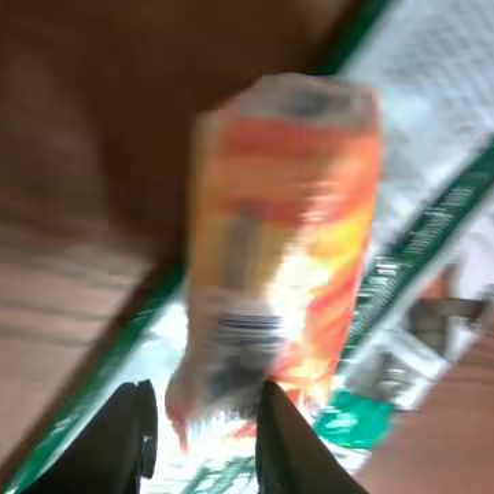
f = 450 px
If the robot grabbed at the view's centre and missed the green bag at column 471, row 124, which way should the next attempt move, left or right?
Right.
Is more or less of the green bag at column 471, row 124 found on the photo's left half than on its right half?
Less.
